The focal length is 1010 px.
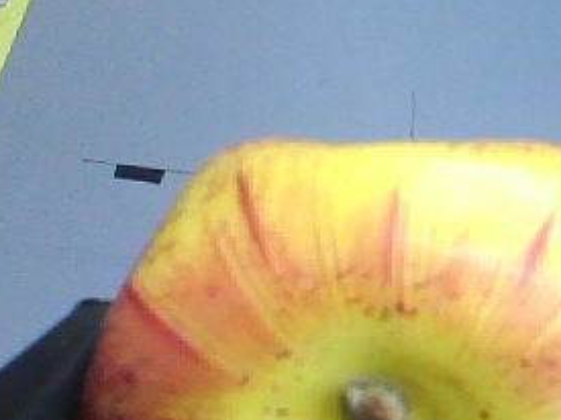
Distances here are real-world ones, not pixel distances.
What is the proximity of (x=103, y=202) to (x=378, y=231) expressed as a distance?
1245 millimetres

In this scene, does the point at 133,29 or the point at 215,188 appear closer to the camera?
the point at 215,188

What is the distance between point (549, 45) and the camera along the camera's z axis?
4.667 ft

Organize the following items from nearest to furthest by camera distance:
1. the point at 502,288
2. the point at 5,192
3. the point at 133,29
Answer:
the point at 502,288 < the point at 5,192 < the point at 133,29

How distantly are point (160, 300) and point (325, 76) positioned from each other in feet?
4.340

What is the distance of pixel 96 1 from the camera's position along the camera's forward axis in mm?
1511

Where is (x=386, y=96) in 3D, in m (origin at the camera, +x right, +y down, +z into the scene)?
(0.146, -0.157, 1.388)

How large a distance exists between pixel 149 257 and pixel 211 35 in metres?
1.379

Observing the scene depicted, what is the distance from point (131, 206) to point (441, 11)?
536 millimetres

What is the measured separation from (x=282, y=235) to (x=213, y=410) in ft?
0.060

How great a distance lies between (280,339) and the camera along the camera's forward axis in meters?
0.103

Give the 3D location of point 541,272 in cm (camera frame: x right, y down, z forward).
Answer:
(2.6, 0.6, 10.1)

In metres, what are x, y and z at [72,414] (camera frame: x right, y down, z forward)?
(-0.021, 0.021, 0.109)

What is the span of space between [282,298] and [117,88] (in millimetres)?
1350

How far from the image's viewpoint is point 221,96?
1.404 metres

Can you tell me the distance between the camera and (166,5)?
1.499m

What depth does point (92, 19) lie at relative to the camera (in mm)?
1492

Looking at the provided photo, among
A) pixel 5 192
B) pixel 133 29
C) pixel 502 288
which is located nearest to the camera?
pixel 502 288

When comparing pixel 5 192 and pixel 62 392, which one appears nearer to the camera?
pixel 62 392

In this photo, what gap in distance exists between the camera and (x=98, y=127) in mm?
1389

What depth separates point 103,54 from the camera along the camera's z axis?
1.456m

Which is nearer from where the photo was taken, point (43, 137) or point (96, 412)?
point (96, 412)

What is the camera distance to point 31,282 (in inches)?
50.13
